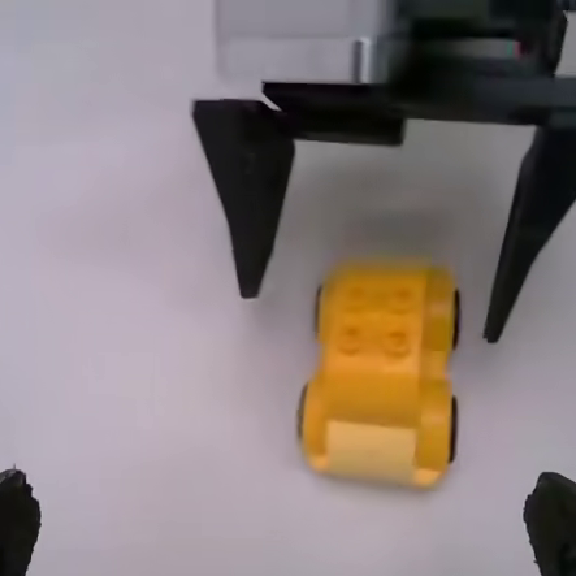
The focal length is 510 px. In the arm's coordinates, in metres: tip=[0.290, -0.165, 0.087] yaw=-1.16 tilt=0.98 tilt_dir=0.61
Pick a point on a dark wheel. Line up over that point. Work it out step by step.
Dark wheel: pixel (454, 415)
Where the gripper would land: (366, 548)
Gap right in the picture ≈ 0.040 m
Gap up in the picture ≈ 0.045 m
Picture right, in the arm's axes = (cos(yaw), sin(yaw)) = (cos(-1.16), sin(-1.16)) = (0.399, -0.917)
Picture up, in the arm's axes = (-sin(yaw), cos(yaw)) = (0.917, 0.399)
Move = gap right × picture right + gap up × picture up = 0.040 × (0.399, -0.917) + 0.045 × (0.917, 0.399) = (0.057, -0.019) m
New position = tip + move = (0.290, -0.165) + (0.057, -0.019) = (0.347, -0.184) m
Length of the move = √(0.057² + (-0.019)²) = 0.060 m
Already lined up (within 0.02 m)? 0.060 ≥ 0.02, so no
